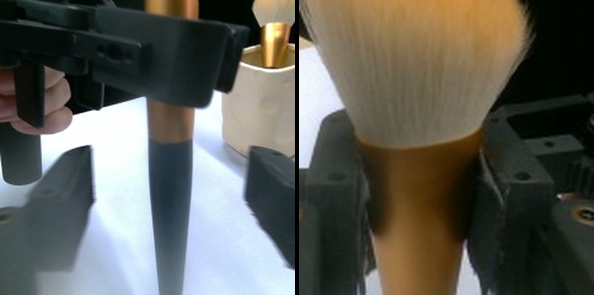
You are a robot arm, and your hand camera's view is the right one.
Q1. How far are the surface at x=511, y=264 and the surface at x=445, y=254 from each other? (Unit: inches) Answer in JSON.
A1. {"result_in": 0.8}

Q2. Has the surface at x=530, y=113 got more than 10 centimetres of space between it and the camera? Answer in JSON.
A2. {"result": true}

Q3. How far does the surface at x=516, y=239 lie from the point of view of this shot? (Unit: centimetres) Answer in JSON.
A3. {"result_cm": 7.3}

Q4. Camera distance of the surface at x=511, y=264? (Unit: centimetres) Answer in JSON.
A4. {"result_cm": 7.4}

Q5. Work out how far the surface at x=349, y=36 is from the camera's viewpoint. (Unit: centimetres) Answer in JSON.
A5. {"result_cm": 6.7}

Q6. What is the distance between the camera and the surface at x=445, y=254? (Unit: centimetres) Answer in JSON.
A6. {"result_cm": 9.0}

